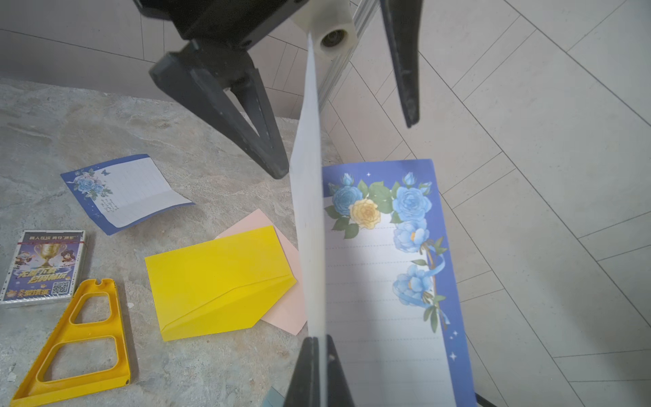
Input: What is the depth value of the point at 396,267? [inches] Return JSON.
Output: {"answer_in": 6.1}
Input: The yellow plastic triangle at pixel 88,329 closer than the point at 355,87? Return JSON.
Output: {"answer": true}
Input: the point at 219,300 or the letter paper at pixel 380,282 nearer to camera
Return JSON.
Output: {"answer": "letter paper at pixel 380,282"}
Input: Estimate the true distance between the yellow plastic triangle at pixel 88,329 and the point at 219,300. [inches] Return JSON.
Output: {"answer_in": 6.2}
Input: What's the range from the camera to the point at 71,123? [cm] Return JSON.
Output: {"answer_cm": 41.4}
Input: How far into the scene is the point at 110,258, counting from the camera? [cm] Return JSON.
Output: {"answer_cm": 34.1}
